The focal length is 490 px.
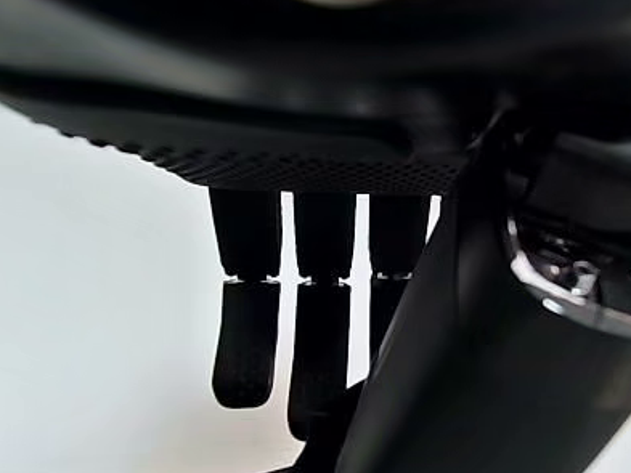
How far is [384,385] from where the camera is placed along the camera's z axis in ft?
0.255

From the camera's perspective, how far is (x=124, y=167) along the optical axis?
657 millimetres

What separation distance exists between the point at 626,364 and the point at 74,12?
73mm

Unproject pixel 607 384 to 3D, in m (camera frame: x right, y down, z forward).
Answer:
(0.038, 0.019, 0.058)

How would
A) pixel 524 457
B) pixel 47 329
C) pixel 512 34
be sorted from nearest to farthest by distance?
pixel 512 34, pixel 524 457, pixel 47 329

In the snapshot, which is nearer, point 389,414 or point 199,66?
point 199,66

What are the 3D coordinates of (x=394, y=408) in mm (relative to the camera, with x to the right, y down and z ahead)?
(13, 28, 76)

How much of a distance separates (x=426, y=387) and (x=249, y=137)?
0.044 metres

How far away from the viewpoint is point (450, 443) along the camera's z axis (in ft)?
0.235

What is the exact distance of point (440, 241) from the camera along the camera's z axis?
0.066 m

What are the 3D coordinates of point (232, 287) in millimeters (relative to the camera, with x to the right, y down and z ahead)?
(-26, 16, 157)

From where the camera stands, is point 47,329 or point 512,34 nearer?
point 512,34

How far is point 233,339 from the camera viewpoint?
15.4cm

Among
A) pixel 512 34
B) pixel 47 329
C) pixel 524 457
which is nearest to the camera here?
pixel 512 34

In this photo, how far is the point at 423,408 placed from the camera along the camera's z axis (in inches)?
2.79

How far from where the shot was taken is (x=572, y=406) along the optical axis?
61 millimetres

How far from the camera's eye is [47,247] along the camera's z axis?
588mm

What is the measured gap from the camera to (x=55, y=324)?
0.516m

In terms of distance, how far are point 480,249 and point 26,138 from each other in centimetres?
79.5

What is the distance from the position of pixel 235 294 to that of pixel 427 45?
0.118 metres

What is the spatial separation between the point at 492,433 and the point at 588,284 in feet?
0.089

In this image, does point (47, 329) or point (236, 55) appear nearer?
point (236, 55)

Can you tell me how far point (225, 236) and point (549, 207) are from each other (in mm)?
107
